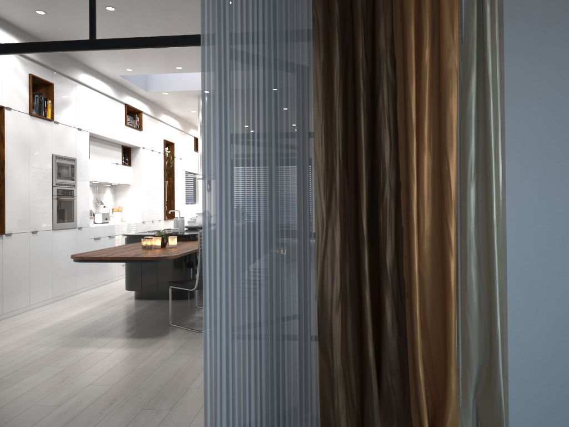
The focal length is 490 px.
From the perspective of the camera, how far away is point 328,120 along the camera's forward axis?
6.96ft

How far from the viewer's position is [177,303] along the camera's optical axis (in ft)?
20.7

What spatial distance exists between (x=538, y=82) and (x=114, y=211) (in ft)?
27.6

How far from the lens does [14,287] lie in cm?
572

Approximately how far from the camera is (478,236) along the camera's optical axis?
214cm

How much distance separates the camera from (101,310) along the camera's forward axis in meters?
5.96

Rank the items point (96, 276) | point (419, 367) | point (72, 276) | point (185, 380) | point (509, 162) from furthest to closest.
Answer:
point (96, 276)
point (72, 276)
point (185, 380)
point (509, 162)
point (419, 367)

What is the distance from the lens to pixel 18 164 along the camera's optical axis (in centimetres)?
581

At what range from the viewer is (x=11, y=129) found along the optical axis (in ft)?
18.7

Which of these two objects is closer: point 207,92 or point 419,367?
point 419,367

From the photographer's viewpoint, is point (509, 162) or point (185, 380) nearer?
point (509, 162)

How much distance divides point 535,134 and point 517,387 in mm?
1124

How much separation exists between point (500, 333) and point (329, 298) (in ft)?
2.38

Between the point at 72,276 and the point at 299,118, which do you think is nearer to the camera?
the point at 299,118

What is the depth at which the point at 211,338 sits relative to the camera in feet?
7.50

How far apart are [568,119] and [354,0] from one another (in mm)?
1076

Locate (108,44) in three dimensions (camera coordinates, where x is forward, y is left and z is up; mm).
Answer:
(2624, 937, 833)

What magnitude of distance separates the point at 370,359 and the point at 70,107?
247 inches

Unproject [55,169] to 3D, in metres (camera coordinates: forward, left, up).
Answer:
(6.56, 3.04, 0.42)

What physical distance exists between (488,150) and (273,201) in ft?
3.13

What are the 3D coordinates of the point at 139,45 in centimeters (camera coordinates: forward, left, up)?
(261, 77, 82)

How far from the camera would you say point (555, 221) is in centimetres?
218

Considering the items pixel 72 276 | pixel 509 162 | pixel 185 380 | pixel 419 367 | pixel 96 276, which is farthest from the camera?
pixel 96 276
